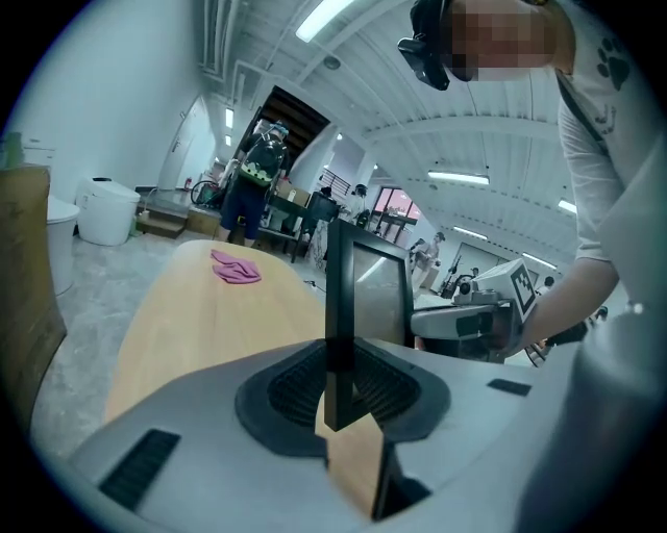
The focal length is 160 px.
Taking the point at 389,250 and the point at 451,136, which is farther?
the point at 451,136

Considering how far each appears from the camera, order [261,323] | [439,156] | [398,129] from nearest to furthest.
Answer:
[261,323] < [398,129] < [439,156]

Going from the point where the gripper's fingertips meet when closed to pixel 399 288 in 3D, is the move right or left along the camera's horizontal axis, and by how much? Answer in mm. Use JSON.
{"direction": "right", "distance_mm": 53}

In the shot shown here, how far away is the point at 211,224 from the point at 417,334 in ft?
8.709

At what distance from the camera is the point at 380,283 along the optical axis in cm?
13.6

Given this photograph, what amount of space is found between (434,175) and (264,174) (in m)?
3.095

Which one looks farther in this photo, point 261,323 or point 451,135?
point 451,135

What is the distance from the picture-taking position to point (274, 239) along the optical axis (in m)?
2.587

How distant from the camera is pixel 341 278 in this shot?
11.5 cm

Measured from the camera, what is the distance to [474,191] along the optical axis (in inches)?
104.91

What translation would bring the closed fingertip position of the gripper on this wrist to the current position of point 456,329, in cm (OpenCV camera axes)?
(11.7, 1.5, 2.4)

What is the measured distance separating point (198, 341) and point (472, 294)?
17.19 inches

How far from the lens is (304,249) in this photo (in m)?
2.979

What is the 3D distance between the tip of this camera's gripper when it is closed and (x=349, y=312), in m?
0.018

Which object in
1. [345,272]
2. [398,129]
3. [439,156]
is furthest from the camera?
[439,156]

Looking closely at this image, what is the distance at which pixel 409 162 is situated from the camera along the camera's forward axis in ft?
10.027

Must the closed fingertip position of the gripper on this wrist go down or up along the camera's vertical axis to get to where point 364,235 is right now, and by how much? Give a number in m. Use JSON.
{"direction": "up", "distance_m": 0.078}

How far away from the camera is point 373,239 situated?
0.136 meters

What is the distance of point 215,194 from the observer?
228.5cm

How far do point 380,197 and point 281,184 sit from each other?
3981 mm

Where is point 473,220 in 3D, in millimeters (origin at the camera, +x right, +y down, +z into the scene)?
(4353, -1415, 3992)

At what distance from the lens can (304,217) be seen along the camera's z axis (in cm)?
220.9

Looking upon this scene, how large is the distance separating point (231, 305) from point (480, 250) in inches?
256.60

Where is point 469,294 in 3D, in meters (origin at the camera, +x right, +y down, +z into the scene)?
(0.188, 0.042, 0.183)

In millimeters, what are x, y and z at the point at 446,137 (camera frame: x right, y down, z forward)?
(1765, -2042, 1812)

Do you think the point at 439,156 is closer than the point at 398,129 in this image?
No

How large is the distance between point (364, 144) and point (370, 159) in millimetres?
362
